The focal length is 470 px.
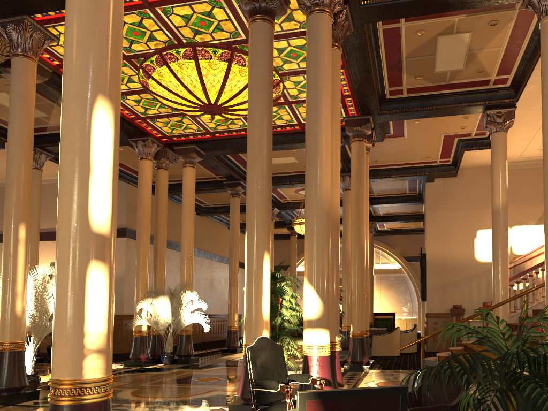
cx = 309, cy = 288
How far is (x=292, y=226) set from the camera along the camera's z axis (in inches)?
730

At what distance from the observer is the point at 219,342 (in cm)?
2173

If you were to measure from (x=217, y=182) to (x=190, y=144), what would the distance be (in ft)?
12.6

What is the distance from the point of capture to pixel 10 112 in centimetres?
720

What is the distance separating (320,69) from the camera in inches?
243

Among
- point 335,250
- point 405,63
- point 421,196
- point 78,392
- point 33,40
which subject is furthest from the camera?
point 421,196

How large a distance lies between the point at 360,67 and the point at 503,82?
11.1ft

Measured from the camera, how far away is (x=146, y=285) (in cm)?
1199

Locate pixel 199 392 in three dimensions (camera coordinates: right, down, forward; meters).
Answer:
(-1.86, 1.76, 7.90)

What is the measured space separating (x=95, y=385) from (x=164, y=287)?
10340 millimetres

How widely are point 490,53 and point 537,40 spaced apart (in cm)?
83

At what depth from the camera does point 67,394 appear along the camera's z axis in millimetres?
2793

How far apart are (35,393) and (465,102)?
10.1m

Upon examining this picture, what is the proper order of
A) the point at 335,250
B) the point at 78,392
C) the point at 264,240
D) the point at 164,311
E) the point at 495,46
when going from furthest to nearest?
the point at 164,311
the point at 495,46
the point at 335,250
the point at 264,240
the point at 78,392

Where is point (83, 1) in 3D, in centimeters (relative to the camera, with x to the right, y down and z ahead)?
(-146, -180, 293)

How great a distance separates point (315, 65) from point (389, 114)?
498 centimetres

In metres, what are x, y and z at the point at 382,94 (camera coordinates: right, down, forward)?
(1.52, -4.28, 10.26)

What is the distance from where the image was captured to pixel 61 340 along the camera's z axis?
282 centimetres

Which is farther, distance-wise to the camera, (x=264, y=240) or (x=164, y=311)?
(x=164, y=311)

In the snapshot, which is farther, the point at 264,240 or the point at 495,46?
the point at 495,46

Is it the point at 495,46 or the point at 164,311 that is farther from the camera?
the point at 164,311

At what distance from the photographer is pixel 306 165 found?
6.19 metres

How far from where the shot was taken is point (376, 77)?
940cm
